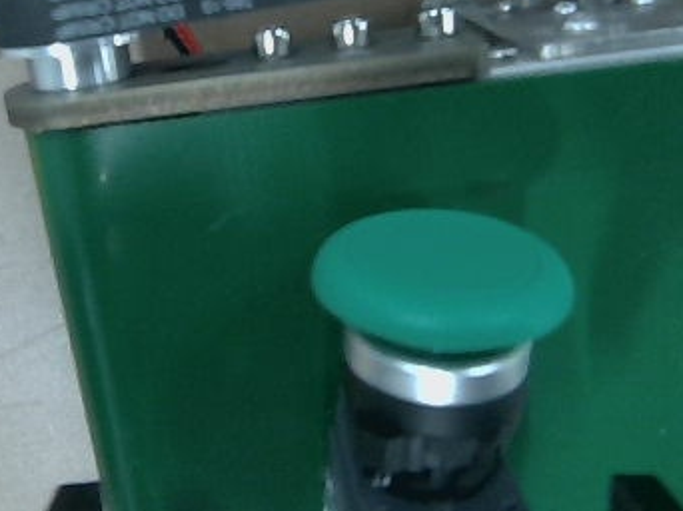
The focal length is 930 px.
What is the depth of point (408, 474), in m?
0.149
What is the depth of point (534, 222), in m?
0.164
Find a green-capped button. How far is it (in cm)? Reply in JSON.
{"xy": [426, 282], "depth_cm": 14.6}
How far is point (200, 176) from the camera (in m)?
0.157
